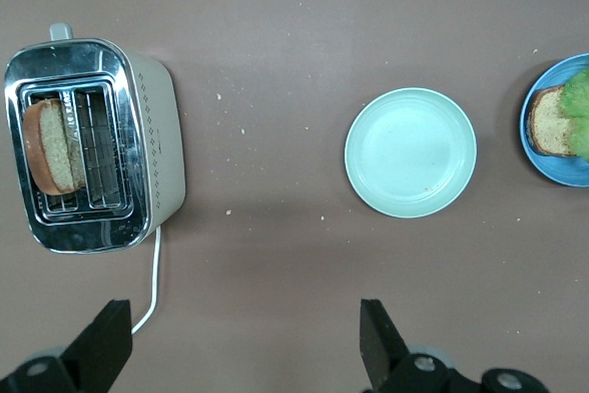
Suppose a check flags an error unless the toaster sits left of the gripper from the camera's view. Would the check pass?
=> yes
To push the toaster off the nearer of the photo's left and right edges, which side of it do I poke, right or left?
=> right
